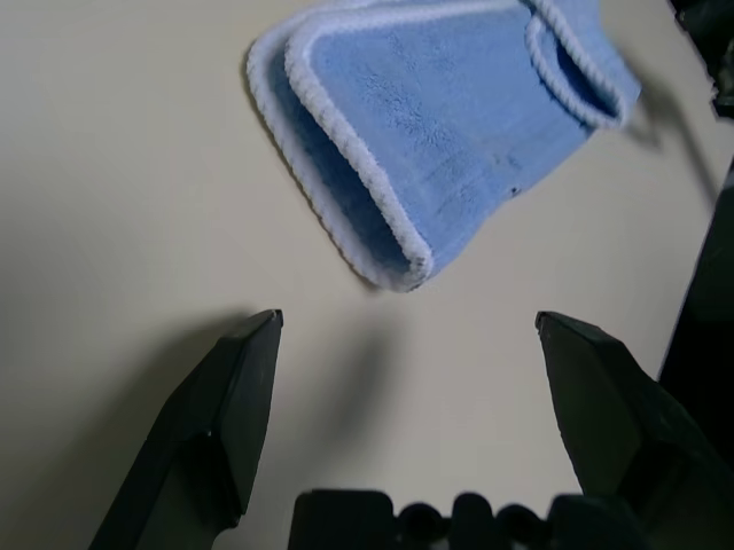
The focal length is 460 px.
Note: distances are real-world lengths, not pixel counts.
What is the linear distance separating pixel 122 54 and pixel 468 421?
0.169 metres

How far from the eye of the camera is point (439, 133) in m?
0.183

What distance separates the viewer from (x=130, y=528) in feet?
0.201

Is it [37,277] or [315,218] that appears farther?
[315,218]

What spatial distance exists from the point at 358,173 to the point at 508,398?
0.113m

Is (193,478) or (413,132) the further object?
(413,132)

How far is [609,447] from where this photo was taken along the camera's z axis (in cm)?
8.2

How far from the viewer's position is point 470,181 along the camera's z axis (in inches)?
7.21

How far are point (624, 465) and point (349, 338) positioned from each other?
9.0 cm

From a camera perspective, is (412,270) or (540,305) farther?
(540,305)

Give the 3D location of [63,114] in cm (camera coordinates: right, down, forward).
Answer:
(-8.0, -4.4, 11.9)

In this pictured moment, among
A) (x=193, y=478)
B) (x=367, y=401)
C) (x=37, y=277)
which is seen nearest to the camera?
(x=193, y=478)

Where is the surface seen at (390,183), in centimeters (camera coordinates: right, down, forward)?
(0.8, -3.2, 15.3)

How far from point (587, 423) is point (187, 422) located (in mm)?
77

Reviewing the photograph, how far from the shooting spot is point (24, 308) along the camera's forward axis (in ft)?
0.342

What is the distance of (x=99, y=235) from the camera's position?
0.382ft

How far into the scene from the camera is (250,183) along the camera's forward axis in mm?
147

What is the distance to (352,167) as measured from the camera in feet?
0.540

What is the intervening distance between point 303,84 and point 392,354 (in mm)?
97

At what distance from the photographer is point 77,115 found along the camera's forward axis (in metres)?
0.121

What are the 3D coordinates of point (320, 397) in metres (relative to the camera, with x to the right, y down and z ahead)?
(-0.014, 0.036, 0.139)

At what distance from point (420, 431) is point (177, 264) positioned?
0.318ft

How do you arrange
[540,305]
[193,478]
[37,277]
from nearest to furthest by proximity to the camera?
[193,478]
[37,277]
[540,305]
